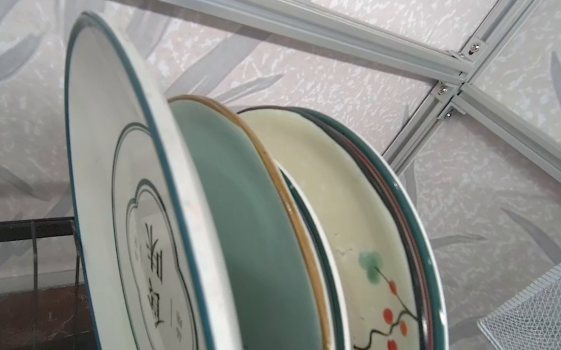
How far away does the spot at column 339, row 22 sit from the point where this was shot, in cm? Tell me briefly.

In camera coordinates, the spot at column 339, row 22 has a depth of 37.1 cm.

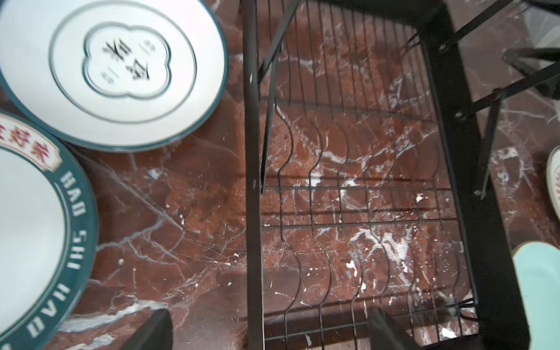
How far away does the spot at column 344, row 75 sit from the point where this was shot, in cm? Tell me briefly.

In camera coordinates, the spot at column 344, row 75 has a depth of 36.4 cm.

